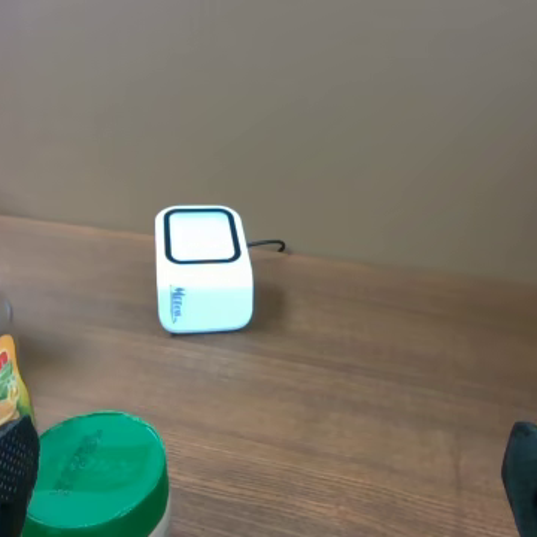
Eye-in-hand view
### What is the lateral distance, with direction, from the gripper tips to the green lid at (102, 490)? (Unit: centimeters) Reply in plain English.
The side-to-side move that centers the gripper on the green lid at (102, 490) is 7.2 centimeters to the left.

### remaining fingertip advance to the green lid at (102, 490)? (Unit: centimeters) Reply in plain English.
Looking down the gripper's axis, the fingertips are behind the green lid at (102, 490) by 7.4 centimeters.

